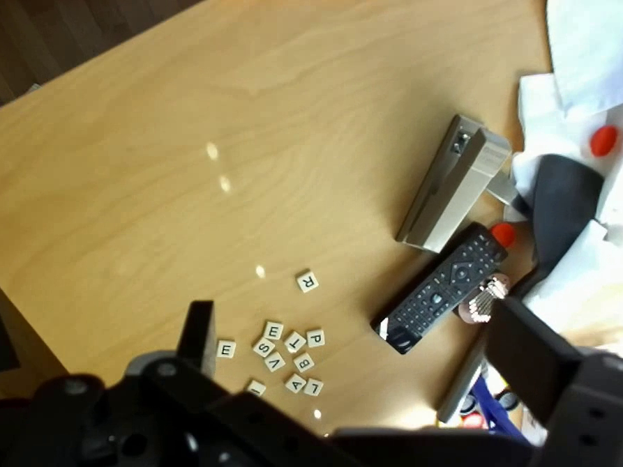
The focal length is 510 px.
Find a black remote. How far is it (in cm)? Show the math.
Location: (473, 255)
Opposite edges: (383, 339), (493, 237)
Size in pixels = √((493 - 383)² + (339 - 237)²) = 150 px
True size ≈ 16.1 cm
Depth = focal length × true size / size in pixels = 510 × 16.1 / 150 = 54.7 cm
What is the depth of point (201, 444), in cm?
9.5
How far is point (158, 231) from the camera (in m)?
0.50
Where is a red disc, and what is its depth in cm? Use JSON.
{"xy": [603, 140], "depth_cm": 56.8}
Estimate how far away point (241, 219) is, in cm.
51.1
